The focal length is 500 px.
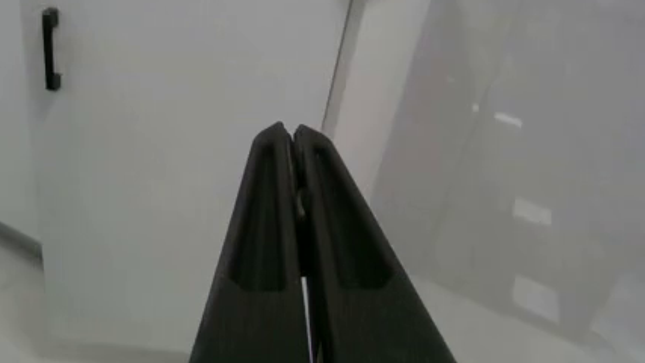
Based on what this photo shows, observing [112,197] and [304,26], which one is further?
[112,197]

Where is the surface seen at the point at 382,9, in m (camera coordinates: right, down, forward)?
(0.077, -0.223, 0.643)

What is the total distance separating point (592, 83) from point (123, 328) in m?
1.043

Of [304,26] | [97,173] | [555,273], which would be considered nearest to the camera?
[304,26]

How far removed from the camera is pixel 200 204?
761 millimetres

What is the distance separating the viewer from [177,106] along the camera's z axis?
69.8 cm

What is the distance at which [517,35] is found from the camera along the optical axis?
1067 mm

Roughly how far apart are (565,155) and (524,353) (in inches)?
17.36

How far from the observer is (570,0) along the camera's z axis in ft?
3.298

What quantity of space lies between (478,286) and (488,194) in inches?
10.13

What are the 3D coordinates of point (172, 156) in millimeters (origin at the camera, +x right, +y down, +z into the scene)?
(-229, -37, 726)

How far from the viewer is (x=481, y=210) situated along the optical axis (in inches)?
50.51

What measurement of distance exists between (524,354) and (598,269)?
0.273m

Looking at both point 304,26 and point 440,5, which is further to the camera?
point 440,5

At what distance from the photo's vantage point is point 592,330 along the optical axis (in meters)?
1.248

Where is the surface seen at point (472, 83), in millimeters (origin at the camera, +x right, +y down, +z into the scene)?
(332, -221, 1149)

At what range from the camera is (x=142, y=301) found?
33.56 inches

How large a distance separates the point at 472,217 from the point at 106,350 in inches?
35.67

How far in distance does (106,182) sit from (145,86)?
0.566ft

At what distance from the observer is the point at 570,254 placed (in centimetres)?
124.0

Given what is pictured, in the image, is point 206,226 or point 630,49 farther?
point 630,49

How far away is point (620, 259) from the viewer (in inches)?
46.90

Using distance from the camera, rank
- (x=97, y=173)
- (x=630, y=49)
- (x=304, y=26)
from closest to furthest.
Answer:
1. (x=304, y=26)
2. (x=97, y=173)
3. (x=630, y=49)
